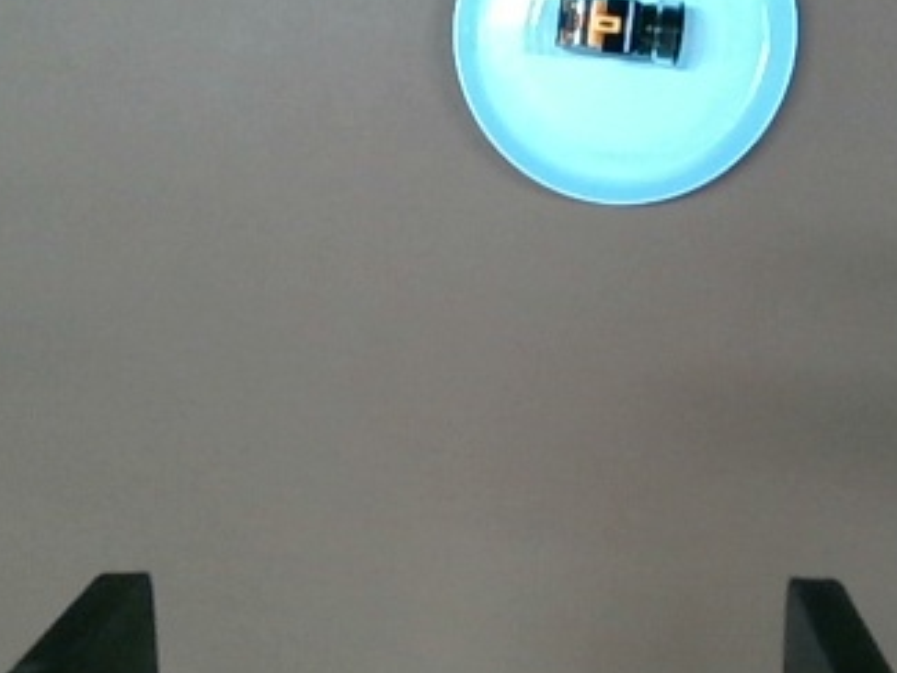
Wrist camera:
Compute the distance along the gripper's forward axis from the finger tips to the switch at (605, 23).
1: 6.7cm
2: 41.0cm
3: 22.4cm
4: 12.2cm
2: 41.0cm
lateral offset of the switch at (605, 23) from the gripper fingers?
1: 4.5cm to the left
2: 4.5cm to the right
2: 4.5cm to the right
